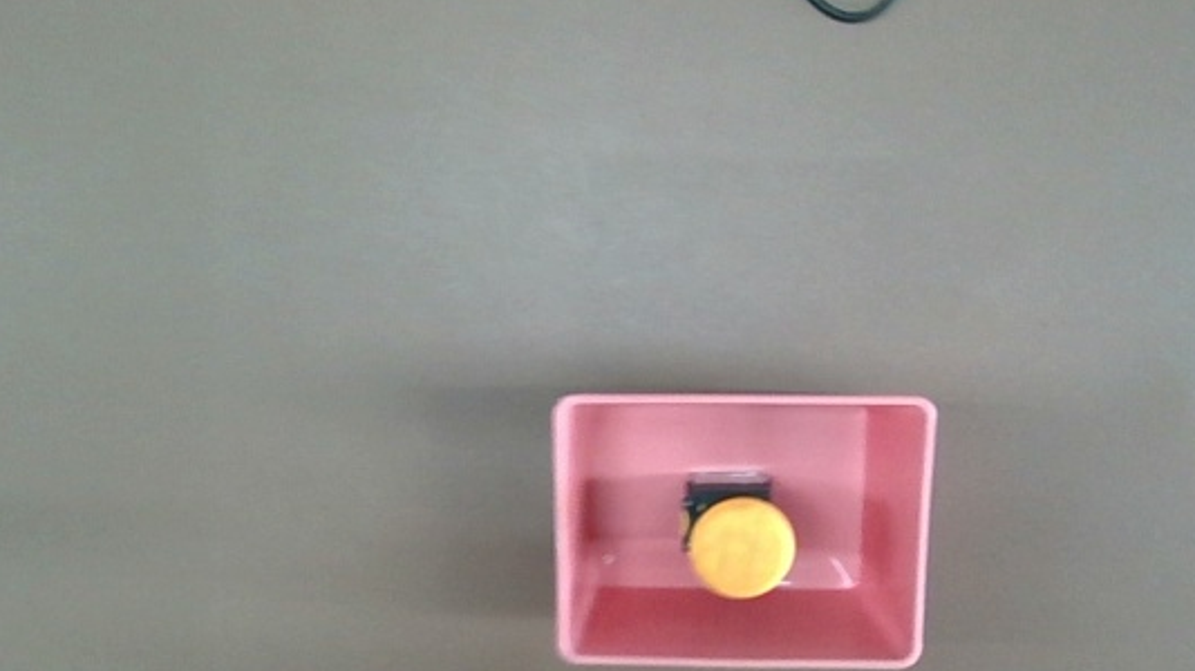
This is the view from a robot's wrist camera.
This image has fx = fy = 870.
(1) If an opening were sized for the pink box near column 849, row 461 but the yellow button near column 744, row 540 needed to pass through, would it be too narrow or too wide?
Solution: too wide
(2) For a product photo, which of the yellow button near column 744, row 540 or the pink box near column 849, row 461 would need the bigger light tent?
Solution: the pink box
